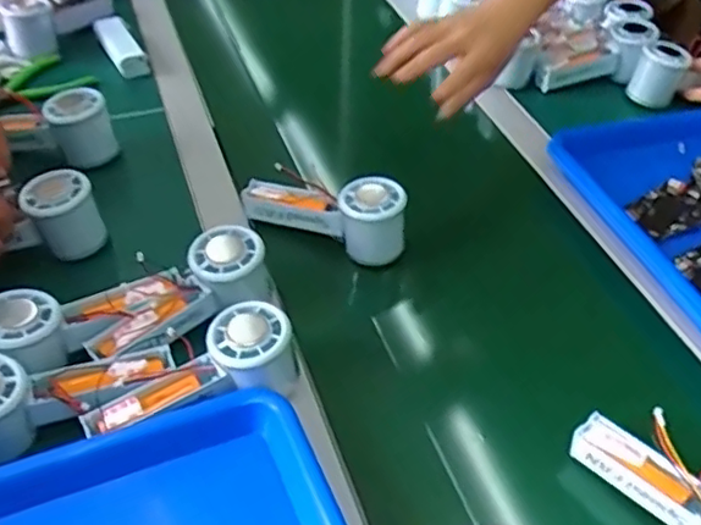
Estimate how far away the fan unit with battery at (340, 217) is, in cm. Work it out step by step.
Endpoints: (242, 204), (407, 204)
Real size ~ 15.0 cm
Apparent size = 407 - 242 = 165 px
Focal length ~ 720 px
Distance = focal length * real size / apparent size = 720 * 15.0 / 165 = 65.5 cm
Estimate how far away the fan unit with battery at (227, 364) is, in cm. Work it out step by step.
Endpoints: (80, 416), (299, 371)
Real size ~ 15.5 cm
Apparent size = sqrt((299 - 80)**2 + (416 - 371)**2) = 224 px
Distance = focal length * real size / apparent size = 720 * 15.5 / 224 = 49.8 cm
